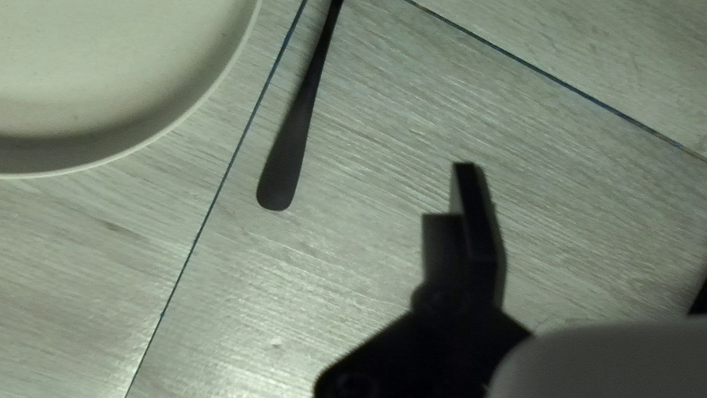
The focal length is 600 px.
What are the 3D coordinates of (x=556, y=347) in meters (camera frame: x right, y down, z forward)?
(0.027, 0.020, 0.079)

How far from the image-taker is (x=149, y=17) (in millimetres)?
319

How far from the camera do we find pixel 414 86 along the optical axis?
1.118 ft

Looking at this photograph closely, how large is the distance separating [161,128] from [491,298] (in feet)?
0.792

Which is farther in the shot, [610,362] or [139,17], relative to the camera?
[139,17]

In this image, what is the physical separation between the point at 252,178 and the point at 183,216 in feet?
0.142

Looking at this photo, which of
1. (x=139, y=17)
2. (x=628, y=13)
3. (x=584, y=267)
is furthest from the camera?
(x=584, y=267)

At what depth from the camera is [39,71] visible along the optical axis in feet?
1.053

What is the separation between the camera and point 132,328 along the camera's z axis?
0.356 meters

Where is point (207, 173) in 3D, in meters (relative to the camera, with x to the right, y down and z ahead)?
(-0.080, -0.014, 0.342)

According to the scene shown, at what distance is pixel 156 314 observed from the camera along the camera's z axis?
35.5 centimetres

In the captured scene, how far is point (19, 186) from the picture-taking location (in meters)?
0.335

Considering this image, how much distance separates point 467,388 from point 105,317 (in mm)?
301

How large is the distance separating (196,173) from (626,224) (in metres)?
0.262

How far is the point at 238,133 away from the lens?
0.339 metres

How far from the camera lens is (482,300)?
0.352 ft

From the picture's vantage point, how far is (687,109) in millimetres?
357

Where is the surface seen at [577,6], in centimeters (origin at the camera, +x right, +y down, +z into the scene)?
(13.0, -11.2, 33.9)

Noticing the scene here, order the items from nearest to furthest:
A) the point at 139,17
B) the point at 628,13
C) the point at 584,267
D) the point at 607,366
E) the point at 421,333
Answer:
the point at 607,366 < the point at 421,333 < the point at 139,17 < the point at 628,13 < the point at 584,267

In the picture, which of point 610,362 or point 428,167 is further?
point 428,167

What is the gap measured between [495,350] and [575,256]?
0.299m

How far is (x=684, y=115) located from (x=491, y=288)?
0.314m

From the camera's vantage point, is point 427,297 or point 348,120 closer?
point 427,297
